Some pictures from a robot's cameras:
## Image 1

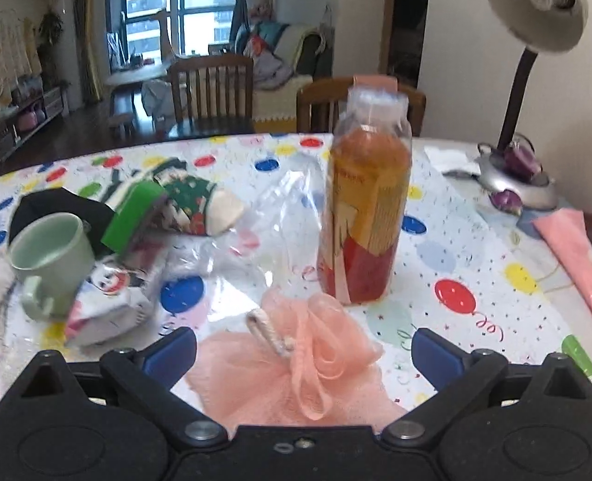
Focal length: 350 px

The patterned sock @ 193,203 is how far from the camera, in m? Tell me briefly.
Depth: 0.378 m.
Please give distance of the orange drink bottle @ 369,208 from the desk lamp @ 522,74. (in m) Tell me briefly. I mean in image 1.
Somewhere around 0.465 m.
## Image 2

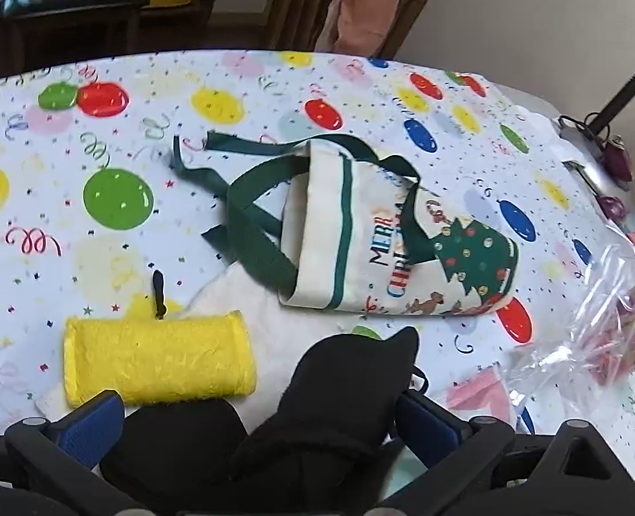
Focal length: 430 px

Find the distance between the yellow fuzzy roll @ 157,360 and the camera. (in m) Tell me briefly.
Roughly 0.174 m from the viewpoint.
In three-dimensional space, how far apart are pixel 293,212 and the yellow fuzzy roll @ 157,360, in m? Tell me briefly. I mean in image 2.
Looks like 0.129 m.
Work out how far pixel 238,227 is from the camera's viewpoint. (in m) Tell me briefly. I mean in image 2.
0.238 m.
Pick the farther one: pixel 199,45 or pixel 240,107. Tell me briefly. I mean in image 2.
Pixel 199,45, by depth.
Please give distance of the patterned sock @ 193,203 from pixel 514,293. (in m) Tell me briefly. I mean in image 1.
Straight line: 0.373 m.
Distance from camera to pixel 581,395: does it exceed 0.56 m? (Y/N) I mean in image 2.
N.
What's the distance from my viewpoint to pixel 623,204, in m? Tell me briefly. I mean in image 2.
Maybe 0.547 m.
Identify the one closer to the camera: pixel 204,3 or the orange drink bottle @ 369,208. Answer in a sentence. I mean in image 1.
That would be the orange drink bottle @ 369,208.
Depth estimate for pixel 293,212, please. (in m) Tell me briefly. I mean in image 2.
About 0.265 m.
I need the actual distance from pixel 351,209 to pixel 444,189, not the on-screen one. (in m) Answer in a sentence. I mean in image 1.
I'd say 0.304 m.
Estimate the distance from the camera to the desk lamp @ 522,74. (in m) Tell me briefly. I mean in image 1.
Close to 0.449 m.
